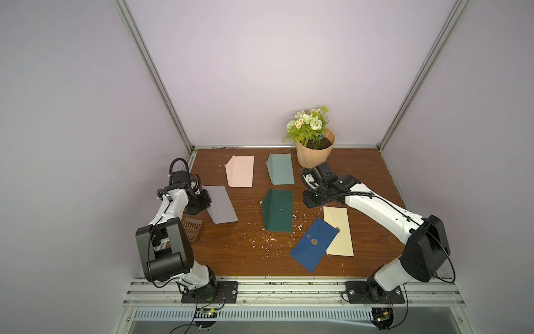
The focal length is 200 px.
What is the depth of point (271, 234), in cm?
89.6
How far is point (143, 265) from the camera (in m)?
0.438
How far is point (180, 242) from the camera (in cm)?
45.7
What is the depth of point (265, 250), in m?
0.852
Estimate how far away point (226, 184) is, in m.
1.059
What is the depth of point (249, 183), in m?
1.070
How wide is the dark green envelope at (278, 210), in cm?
14.8
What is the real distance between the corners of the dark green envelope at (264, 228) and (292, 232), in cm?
12.7
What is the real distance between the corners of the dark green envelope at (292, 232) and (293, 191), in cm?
21.0
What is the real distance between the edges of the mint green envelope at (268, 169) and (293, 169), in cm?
13.8
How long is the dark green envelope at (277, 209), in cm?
21.5
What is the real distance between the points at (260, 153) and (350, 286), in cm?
77.8
